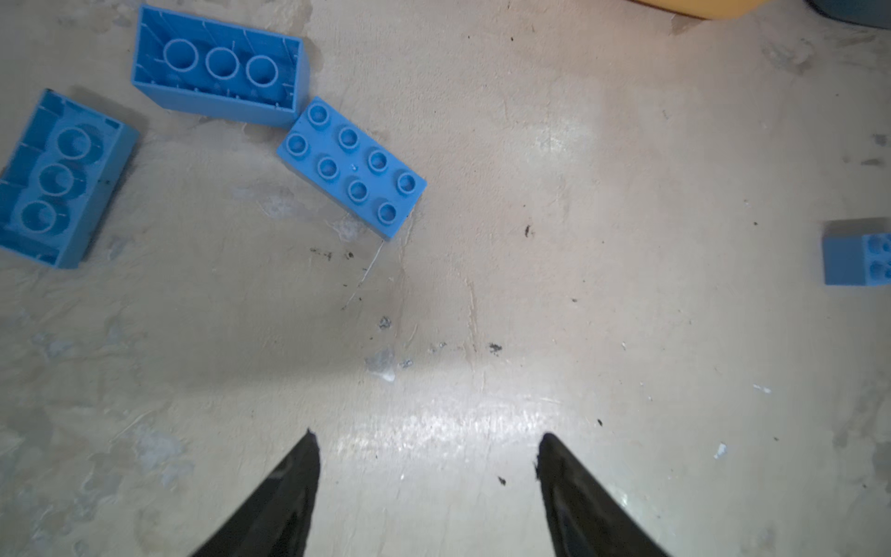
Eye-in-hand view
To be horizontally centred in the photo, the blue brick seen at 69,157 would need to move right.
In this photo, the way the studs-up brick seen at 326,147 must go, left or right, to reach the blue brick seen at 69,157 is left.
